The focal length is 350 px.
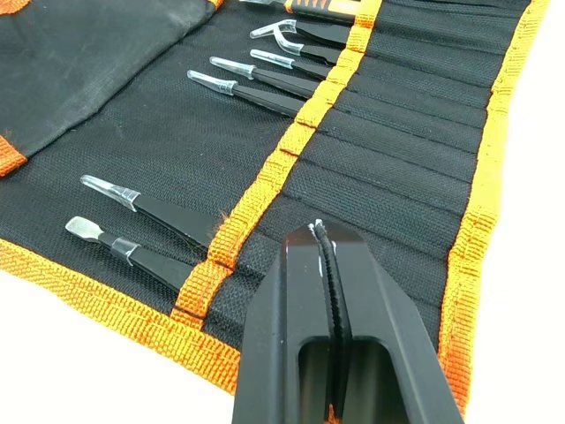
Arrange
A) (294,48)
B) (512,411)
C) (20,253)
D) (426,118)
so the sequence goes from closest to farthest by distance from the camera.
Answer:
(512,411) < (20,253) < (426,118) < (294,48)

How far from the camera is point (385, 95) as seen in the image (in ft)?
0.483

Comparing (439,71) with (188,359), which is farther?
(439,71)

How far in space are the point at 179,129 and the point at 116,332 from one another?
0.083 meters

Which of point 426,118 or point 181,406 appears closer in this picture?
point 181,406

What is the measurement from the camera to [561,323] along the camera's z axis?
97 millimetres

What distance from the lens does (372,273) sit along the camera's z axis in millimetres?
70

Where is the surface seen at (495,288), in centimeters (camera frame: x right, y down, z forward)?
(6.4, 2.3, 10.2)

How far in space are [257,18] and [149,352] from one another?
176 millimetres

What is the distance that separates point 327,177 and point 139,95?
0.097 m

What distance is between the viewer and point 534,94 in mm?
140

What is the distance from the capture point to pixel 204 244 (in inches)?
4.29

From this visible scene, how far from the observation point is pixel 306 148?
0.131 m

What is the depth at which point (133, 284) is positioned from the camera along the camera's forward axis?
10.5cm

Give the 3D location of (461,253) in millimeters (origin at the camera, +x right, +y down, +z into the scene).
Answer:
(56, 13, 107)

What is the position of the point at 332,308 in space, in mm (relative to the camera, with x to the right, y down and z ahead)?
(9, 18, 64)

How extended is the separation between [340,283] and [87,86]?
0.476ft

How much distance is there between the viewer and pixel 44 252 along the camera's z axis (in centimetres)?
11.0

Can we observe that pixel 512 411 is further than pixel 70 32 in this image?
No

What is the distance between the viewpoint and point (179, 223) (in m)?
0.113

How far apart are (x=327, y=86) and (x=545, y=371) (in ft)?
0.414

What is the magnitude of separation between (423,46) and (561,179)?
0.084 metres

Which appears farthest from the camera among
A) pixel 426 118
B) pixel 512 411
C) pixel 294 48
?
pixel 294 48
